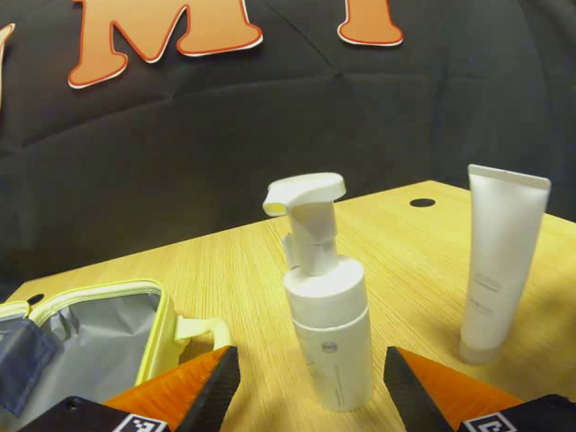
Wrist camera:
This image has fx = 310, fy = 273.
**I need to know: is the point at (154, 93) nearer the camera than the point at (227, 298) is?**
No.

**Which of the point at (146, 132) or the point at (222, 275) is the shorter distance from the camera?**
The point at (222, 275).

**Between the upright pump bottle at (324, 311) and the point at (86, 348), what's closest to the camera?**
The upright pump bottle.

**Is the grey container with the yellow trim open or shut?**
Open

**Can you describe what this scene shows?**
A gripper with orange and black fingers reaches toward a white bottle on a light wooden table. A white tube stands to the right, and a grey container with yellow edging sits to the left. Behind the table hangs a dark cloth with large orange letters on it.

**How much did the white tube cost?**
Can't tell from the photo

